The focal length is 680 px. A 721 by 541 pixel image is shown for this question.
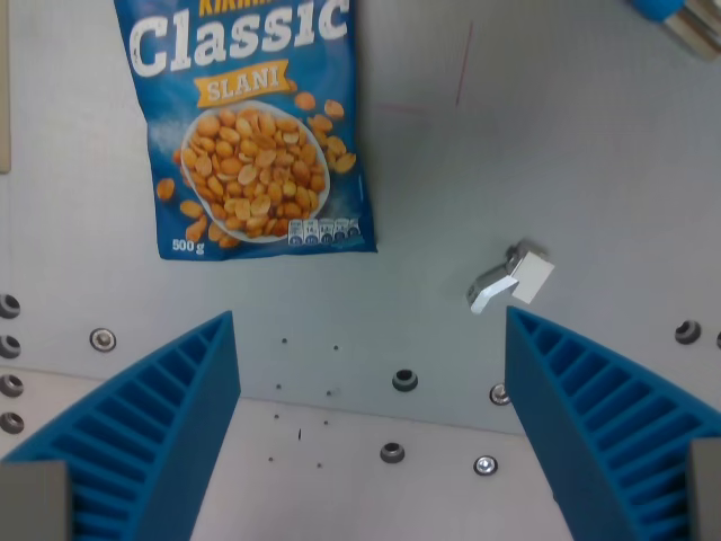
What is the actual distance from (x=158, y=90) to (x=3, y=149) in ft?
0.380

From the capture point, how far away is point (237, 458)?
509 millimetres

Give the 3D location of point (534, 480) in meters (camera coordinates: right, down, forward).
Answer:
(0.128, 0.153, 0.517)

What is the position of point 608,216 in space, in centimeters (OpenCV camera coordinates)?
(15.7, -3.9, 44.1)

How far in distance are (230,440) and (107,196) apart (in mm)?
195

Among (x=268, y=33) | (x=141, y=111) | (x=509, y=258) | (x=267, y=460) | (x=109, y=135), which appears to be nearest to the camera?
(x=268, y=33)

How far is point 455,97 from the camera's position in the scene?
412 millimetres

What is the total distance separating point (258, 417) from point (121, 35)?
0.882 ft

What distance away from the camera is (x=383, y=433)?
0.501m

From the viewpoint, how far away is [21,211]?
1.444 feet

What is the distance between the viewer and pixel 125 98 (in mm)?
412

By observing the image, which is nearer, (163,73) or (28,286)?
(163,73)

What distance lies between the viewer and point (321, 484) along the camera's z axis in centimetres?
51.7

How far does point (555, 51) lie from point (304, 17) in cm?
15.0

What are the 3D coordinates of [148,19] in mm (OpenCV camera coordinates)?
(-118, -141, 375)

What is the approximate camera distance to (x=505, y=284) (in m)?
0.437

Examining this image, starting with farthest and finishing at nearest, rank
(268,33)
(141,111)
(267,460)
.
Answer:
(267,460) → (141,111) → (268,33)

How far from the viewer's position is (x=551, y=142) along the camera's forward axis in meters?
0.423

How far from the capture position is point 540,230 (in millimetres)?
444

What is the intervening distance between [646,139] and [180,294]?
315 mm

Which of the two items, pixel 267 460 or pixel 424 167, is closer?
pixel 424 167

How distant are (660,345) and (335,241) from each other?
0.241 metres
